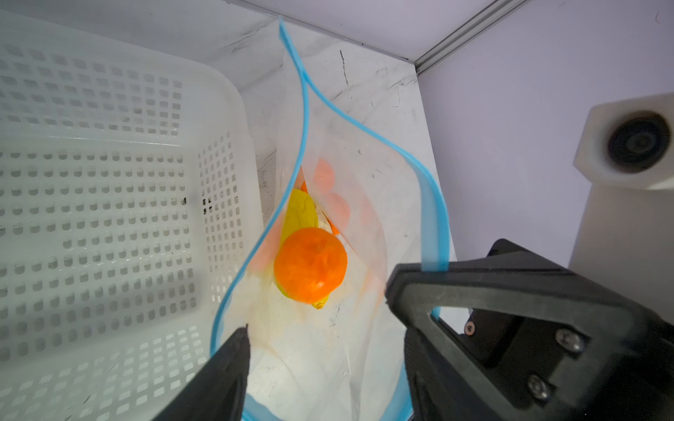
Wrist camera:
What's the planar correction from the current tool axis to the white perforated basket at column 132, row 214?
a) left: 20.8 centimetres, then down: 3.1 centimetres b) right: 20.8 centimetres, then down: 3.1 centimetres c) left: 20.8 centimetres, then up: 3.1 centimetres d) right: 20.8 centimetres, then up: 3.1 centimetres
a
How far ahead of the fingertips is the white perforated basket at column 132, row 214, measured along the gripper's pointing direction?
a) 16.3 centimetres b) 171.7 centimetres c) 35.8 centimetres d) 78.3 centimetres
a
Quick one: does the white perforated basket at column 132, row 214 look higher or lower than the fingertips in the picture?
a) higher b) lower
a
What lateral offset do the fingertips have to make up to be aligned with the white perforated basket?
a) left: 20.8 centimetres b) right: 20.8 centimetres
a
